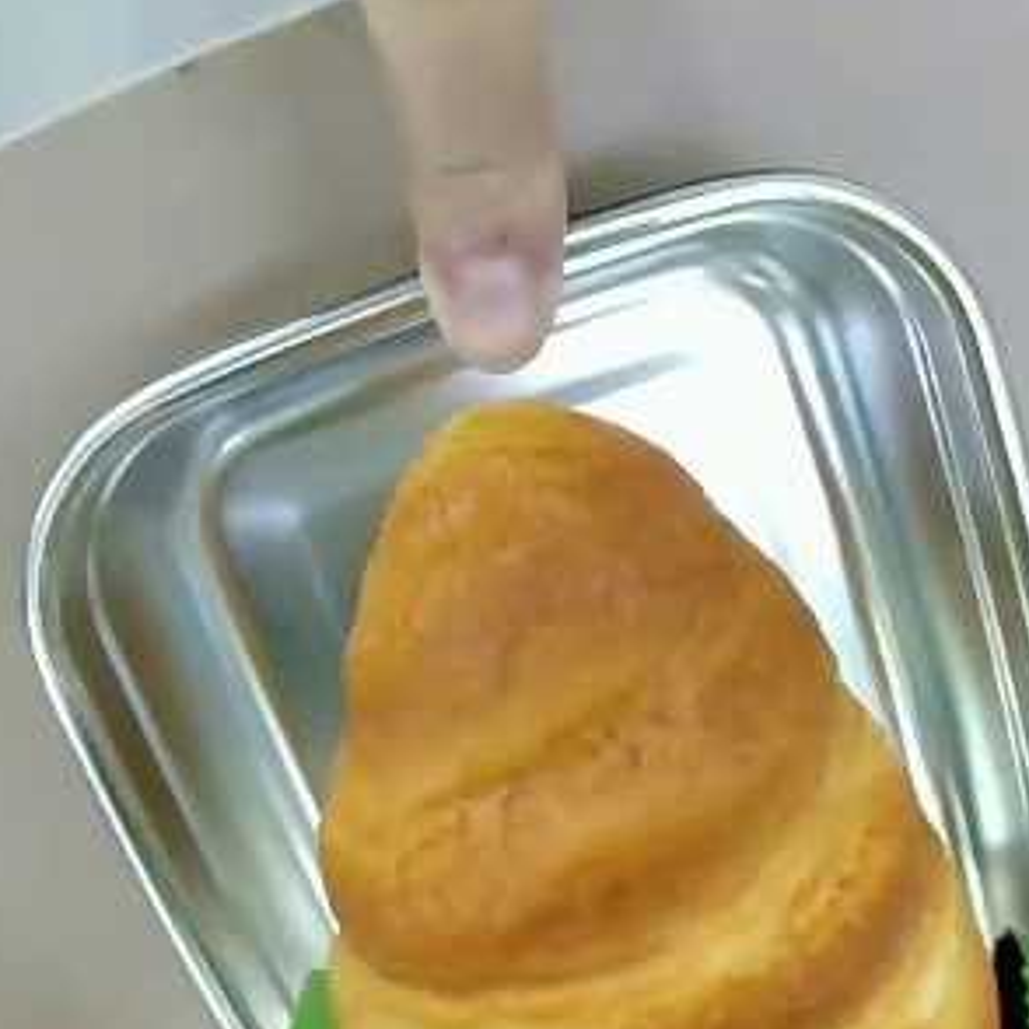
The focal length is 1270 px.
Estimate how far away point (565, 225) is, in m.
0.15
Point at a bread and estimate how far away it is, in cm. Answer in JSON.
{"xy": [642, 936], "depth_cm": 10.2}
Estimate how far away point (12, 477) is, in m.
0.20
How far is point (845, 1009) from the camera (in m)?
0.10
